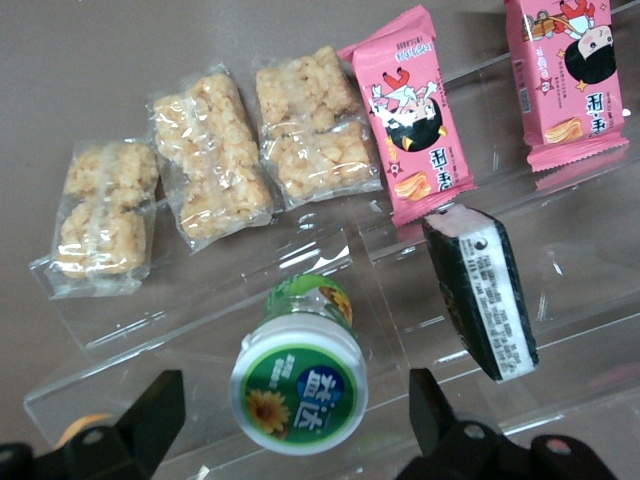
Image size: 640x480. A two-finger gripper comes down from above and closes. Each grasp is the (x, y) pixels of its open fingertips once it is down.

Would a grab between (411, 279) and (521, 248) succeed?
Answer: Yes

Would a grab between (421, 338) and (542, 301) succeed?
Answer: Yes

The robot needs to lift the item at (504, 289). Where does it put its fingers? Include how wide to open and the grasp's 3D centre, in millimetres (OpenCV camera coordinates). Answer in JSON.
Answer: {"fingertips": [[423, 301], [520, 268]], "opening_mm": 52, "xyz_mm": [76, 23, 199]}

